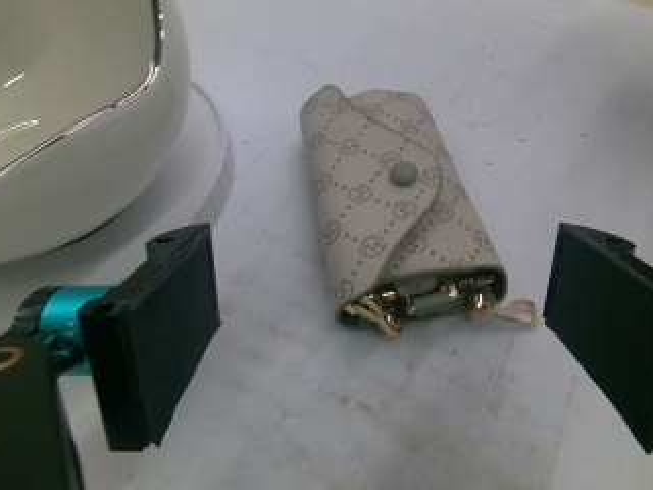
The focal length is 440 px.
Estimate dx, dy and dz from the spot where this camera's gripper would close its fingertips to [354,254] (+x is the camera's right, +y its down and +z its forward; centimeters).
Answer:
(-0.5, -0.4, 3.5)

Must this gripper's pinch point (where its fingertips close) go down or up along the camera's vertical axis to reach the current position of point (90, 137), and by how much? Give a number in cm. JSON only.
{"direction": "up", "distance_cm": 3.6}

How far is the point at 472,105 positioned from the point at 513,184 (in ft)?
0.202

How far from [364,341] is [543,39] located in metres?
0.244

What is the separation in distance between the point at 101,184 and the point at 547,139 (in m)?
0.203

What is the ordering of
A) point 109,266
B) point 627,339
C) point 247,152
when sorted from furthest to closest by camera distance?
point 247,152 → point 109,266 → point 627,339

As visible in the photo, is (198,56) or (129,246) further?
(198,56)

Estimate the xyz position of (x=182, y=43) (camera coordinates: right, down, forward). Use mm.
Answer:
(-49, -69, 154)

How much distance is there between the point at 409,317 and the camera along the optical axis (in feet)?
0.506

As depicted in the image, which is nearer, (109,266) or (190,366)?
(190,366)

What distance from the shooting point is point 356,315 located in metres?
0.162

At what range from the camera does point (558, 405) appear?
0.462 feet

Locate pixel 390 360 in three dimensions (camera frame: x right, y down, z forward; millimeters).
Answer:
(22, 40, 151)

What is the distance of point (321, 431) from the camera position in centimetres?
13.8

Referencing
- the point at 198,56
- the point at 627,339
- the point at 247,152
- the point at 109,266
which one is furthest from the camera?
the point at 198,56

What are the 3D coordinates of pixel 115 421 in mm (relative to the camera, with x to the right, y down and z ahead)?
(-34, 29, 73)

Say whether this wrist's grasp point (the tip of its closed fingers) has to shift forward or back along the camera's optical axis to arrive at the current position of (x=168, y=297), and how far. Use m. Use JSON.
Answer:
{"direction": "back", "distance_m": 0.032}

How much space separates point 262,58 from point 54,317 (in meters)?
0.228

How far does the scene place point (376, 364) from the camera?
151mm

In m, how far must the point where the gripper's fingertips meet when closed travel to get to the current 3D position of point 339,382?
0.052

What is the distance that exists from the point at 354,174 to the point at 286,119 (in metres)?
0.084

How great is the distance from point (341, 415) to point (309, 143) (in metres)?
0.109

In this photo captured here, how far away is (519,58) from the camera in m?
0.267

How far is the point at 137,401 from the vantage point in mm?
72

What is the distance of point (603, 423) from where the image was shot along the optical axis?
0.450 ft

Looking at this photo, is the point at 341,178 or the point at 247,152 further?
the point at 247,152

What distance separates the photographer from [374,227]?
0.150 meters
